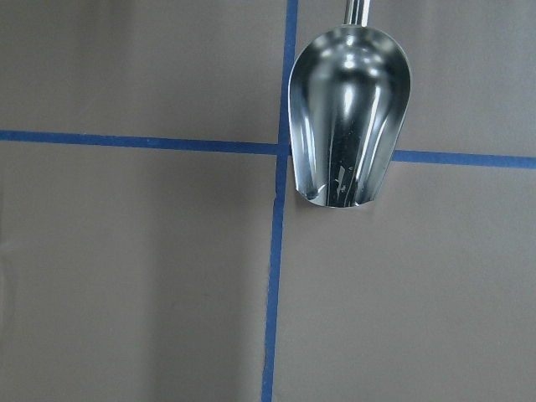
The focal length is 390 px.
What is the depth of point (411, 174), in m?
0.346
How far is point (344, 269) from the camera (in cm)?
35.2
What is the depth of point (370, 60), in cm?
30.6
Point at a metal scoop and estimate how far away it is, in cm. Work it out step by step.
Location: (351, 126)
Endpoints: (288, 103), (407, 103)
Apparent size = 407 − 288 = 119 px
Physical size ≈ 9.5 cm
Depth = focal length × physical size ÷ apparent size = 390 × 9.5 ÷ 119 = 31.1 cm
